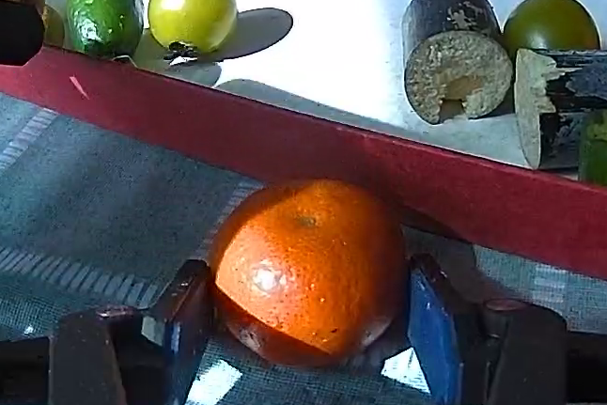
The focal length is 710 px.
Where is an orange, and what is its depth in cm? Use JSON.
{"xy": [311, 261], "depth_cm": 12.7}
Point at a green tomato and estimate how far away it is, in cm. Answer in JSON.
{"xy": [191, 10], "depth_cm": 25.3}
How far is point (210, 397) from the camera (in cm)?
14.9
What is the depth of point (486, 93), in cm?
22.1
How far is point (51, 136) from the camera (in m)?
0.238
